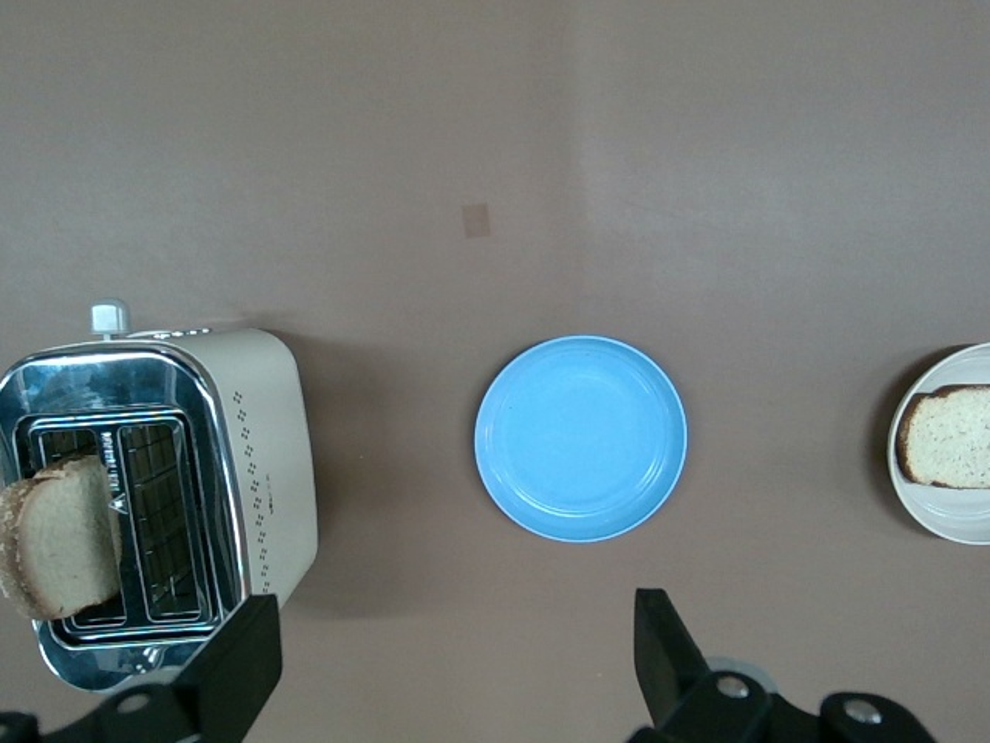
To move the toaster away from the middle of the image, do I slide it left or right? left
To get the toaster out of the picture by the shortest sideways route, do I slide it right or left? left
